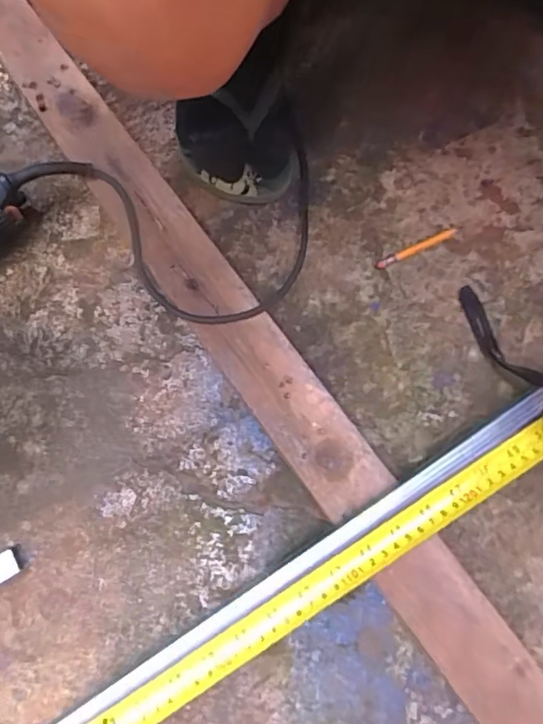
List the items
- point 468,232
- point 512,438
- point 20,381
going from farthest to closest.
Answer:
point 468,232, point 20,381, point 512,438

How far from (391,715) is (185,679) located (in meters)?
0.16

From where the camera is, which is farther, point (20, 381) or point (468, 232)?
point (468, 232)

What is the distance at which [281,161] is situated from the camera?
478 millimetres

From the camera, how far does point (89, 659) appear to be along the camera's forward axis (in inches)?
16.30

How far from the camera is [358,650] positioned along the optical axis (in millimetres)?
431

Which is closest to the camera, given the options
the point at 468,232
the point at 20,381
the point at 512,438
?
the point at 512,438

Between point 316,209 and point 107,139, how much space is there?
214 millimetres

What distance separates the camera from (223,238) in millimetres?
485

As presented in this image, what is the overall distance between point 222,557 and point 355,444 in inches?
5.46

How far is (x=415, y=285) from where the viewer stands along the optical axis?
49.2cm

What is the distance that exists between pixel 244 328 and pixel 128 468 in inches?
6.01

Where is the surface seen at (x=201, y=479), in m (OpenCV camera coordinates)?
(-0.060, 0.093, 0.445)

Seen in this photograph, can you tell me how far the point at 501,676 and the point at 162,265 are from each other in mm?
403

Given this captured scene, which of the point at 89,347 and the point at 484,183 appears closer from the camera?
the point at 89,347

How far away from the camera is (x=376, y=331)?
481 mm

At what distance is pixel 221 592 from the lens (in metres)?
0.43

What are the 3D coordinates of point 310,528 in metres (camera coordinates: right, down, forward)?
(0.029, 0.128, 0.443)

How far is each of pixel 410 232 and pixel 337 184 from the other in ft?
0.27

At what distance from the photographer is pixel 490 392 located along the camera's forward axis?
475mm

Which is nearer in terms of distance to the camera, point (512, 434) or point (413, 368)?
point (512, 434)

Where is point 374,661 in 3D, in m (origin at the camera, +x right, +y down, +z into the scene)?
(0.074, 0.219, 0.431)

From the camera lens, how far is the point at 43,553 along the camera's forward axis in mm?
425
